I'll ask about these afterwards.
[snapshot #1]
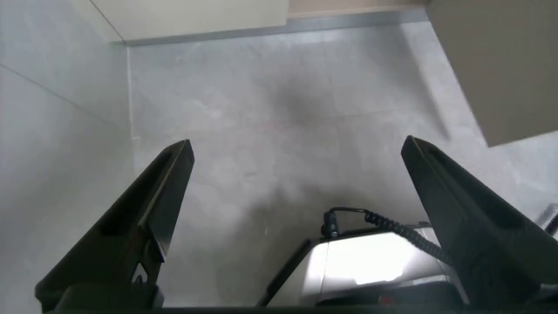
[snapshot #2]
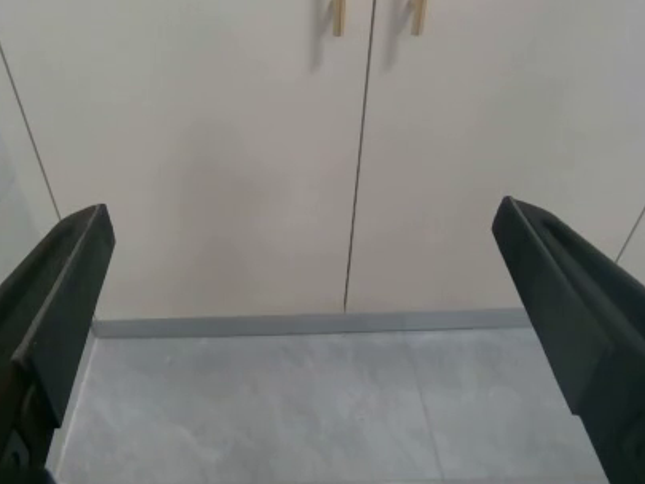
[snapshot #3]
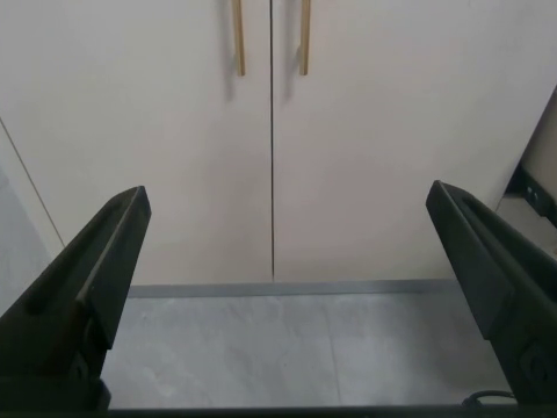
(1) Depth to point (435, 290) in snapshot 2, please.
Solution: 78.2 centimetres.
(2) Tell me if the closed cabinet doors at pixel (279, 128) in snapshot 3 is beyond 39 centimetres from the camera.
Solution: Yes.
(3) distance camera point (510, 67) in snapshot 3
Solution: 48.8 centimetres.
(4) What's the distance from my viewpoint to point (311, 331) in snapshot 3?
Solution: 78.2 centimetres.
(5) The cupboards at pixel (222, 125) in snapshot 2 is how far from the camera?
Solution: 56.9 centimetres.
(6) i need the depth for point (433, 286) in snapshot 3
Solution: 84.8 centimetres.
